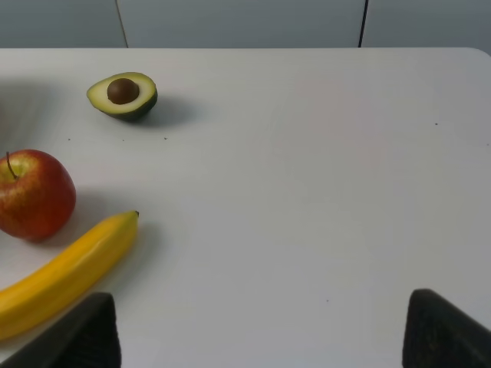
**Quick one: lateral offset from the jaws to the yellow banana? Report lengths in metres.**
0.147m to the left

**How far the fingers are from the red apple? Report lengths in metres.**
0.348m

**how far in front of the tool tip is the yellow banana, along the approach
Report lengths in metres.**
0.240m

